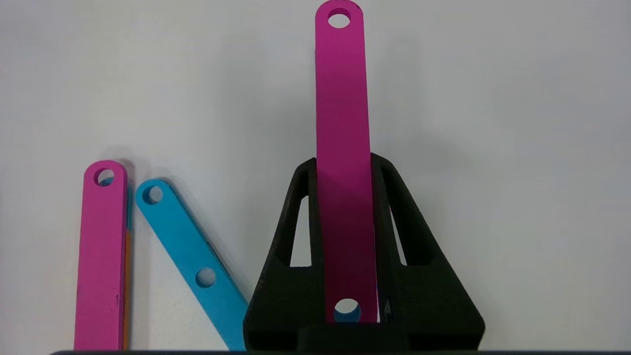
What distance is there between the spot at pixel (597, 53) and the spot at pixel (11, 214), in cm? approx 36.1 centimeters
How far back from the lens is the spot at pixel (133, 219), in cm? Depth: 16.8 centimeters.
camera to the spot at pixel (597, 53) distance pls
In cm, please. It's roughly 21.1 centimeters from the lens.
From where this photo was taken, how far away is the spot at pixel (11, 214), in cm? The depth is 16.4 centimeters.
